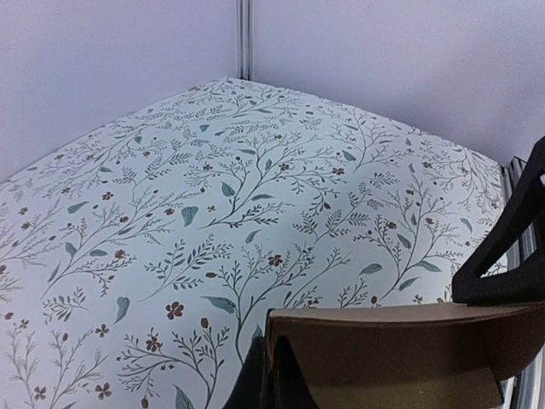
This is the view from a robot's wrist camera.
<question>Of the two, the point at (54, 283) and the point at (427, 54), which one is farther back?
A: the point at (54, 283) B: the point at (427, 54)</question>
<answer>B</answer>
<question>Need depth of the point at (74, 43) from the camera.
A: 387 mm B: 580 mm</question>
<answer>A</answer>
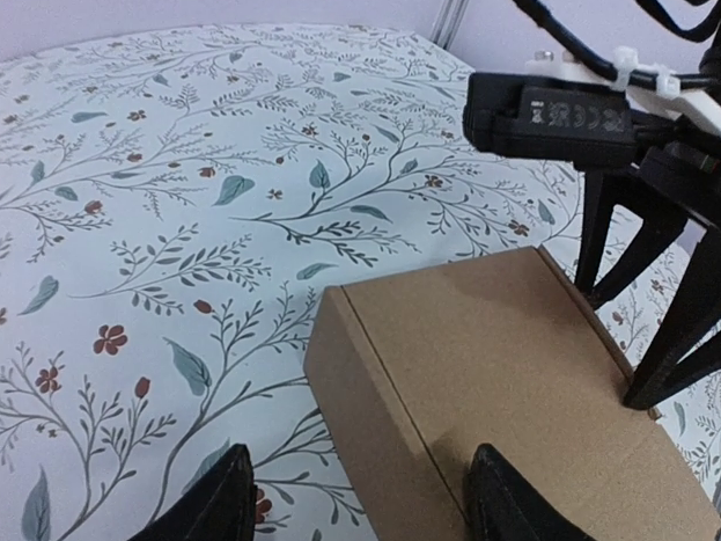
<question>Of the two, the point at (576, 77) and the point at (166, 351), which one is farther back?
A: the point at (166, 351) B: the point at (576, 77)</question>
<answer>A</answer>
<question>Need depth of the point at (375, 404) from the camera.
A: 237 mm B: 54 mm C: 113 mm</question>
<answer>C</answer>
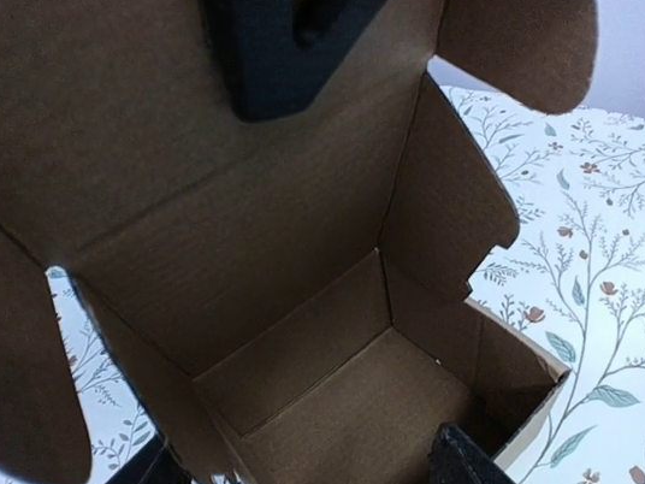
<question>Of the two, the point at (202, 176) and the point at (421, 294), which one is farther back?
A: the point at (202, 176) B: the point at (421, 294)</question>
<answer>B</answer>
<question>Need depth of the point at (637, 354) from the camera.
A: 428 mm B: 110 mm C: 173 mm D: 272 mm</question>
<answer>C</answer>
